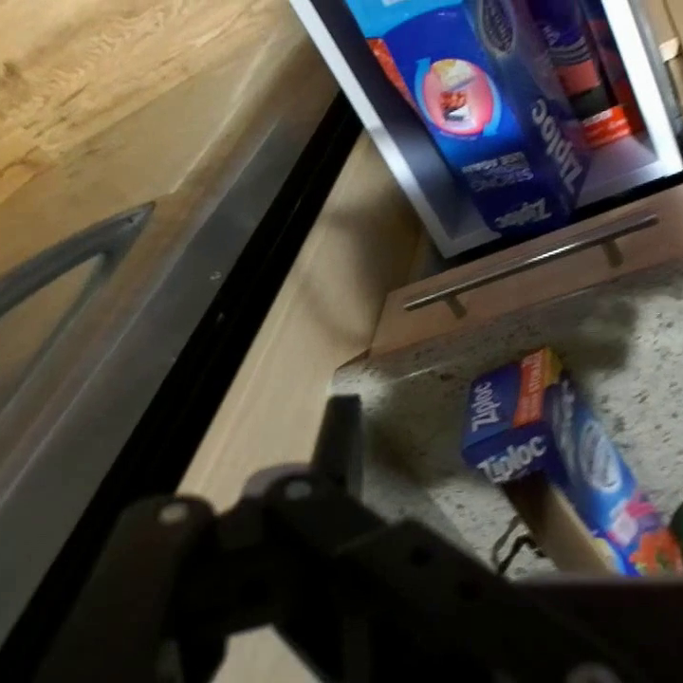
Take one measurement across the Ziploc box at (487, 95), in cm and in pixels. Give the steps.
Physical size ≈ 12.2 cm
Edge pixels: (428, 127), (549, 63)
Size in pixels = sqrt((549 - 428)^2 + (127 - 63)^2) = 137 px
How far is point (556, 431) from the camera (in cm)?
40.7
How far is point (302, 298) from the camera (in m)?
0.533
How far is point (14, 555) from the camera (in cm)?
34.5
